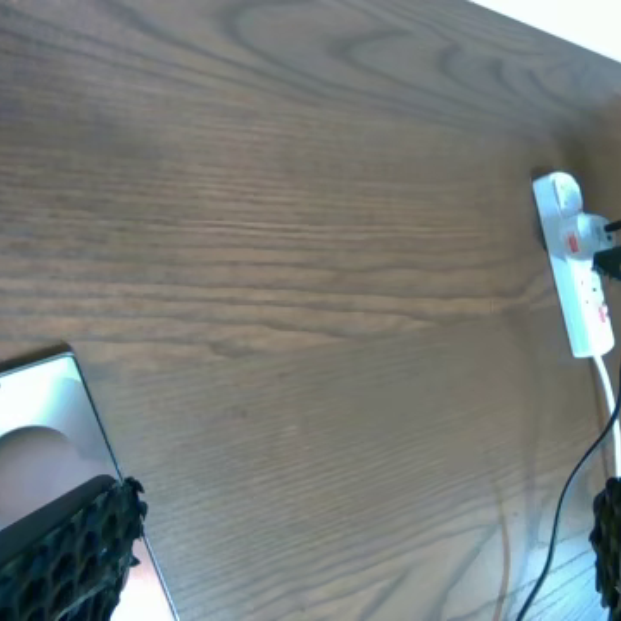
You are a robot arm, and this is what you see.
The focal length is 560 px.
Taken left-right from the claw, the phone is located 17.9 cm left.
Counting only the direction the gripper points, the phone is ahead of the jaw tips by 14.9 cm.
